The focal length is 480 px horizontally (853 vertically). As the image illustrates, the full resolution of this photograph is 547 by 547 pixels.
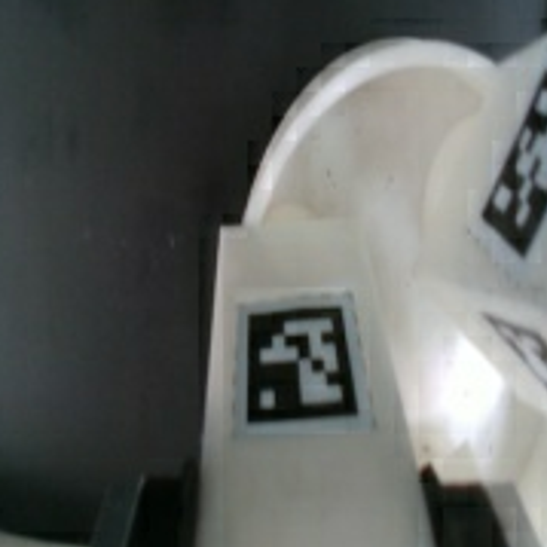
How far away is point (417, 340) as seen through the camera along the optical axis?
14.9 cm

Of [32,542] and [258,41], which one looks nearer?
[258,41]

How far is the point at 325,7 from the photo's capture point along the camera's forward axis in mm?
147

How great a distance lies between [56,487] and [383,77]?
138mm

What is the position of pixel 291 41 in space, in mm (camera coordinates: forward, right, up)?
(149, 6, 40)

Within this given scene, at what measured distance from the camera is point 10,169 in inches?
6.29

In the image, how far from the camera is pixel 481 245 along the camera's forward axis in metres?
0.098

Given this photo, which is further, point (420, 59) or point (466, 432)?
point (466, 432)

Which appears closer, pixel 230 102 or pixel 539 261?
pixel 539 261

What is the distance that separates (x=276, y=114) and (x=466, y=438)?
0.083 m

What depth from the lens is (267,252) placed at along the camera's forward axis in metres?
0.099

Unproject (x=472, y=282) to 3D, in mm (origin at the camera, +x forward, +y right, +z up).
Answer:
(97, 40, -1)

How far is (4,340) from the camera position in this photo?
0.169 metres

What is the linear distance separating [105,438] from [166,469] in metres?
0.022

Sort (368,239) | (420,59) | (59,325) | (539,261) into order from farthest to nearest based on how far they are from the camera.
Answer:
(59,325)
(368,239)
(420,59)
(539,261)

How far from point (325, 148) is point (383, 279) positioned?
29mm

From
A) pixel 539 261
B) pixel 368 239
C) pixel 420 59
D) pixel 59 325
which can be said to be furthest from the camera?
pixel 59 325

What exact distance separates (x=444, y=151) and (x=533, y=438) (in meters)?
0.059

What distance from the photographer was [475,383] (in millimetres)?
150

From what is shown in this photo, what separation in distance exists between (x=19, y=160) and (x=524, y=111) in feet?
0.484

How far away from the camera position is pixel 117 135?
6.14 inches

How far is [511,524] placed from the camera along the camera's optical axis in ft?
0.230

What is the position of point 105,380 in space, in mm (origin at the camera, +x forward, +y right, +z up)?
(169, -58, -21)
